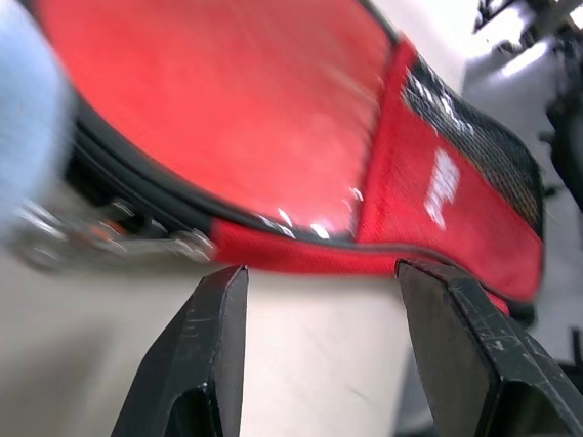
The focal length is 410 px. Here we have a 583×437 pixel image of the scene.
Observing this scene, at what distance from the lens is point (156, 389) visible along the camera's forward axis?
5.9cm

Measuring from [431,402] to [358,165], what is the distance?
11.9 centimetres

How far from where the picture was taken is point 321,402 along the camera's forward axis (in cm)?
15.6

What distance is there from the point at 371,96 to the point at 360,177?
54 millimetres

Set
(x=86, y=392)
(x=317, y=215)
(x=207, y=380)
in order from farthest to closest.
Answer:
(x=317, y=215) > (x=86, y=392) > (x=207, y=380)

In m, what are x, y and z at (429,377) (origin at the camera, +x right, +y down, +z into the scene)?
(0.029, 0.033, 0.083)

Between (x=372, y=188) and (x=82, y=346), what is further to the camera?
(x=372, y=188)

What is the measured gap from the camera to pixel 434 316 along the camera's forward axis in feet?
0.267

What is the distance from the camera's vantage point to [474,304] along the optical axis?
0.073 metres

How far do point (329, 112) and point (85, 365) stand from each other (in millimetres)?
141

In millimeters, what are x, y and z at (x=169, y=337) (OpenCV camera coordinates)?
(-21, 21, 68)

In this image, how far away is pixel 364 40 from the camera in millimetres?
223

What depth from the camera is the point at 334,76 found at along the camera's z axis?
198 mm

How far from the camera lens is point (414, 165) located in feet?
0.662

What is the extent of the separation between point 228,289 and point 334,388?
0.101m

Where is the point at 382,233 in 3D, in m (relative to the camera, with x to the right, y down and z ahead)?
(0.039, 0.007, 0.172)

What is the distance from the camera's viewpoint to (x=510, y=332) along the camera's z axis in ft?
0.220

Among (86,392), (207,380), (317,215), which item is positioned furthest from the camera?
(317,215)

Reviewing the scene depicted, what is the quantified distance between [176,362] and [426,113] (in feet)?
0.671

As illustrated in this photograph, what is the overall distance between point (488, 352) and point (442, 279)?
0.021 m

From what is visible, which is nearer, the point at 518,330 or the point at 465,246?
the point at 518,330

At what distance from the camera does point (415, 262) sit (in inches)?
3.99

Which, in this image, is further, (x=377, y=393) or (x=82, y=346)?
(x=377, y=393)
